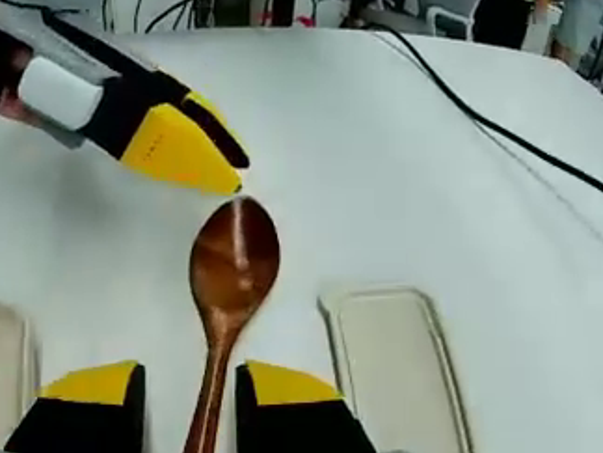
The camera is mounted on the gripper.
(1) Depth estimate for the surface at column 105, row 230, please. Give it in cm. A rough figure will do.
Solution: approx. 18 cm
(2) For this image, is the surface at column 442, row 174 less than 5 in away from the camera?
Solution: nope
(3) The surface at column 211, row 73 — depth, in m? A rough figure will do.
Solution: approx. 0.31 m
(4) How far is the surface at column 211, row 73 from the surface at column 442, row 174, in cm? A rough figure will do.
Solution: approx. 21 cm
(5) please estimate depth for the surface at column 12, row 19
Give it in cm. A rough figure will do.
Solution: approx. 11 cm
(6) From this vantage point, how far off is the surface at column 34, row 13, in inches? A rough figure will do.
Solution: approx. 5 in
